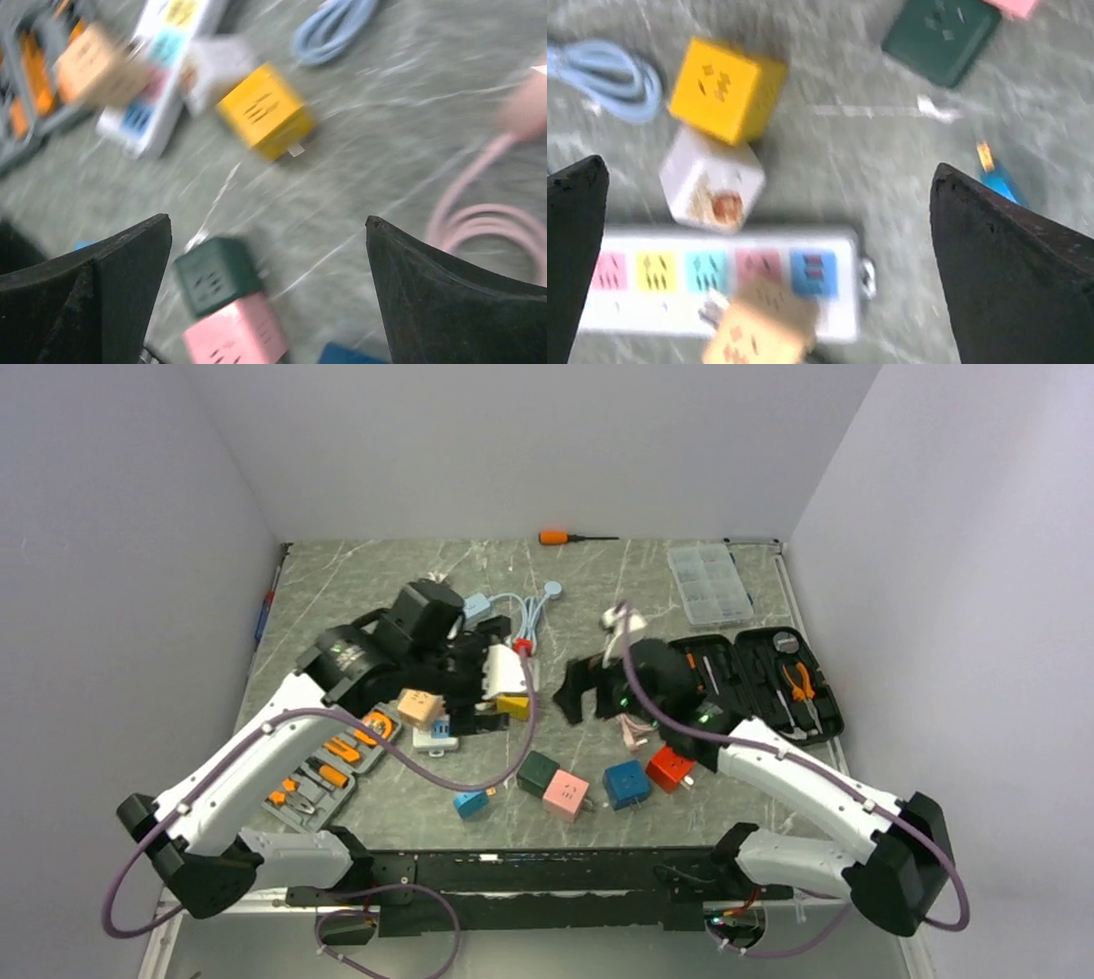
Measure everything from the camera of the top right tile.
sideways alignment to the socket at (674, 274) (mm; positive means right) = -85
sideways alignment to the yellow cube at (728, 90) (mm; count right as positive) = -40
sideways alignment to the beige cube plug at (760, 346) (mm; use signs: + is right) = -14
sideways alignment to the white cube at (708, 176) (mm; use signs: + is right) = -52
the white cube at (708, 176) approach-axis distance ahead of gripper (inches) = 4.7
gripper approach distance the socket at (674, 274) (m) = 0.083
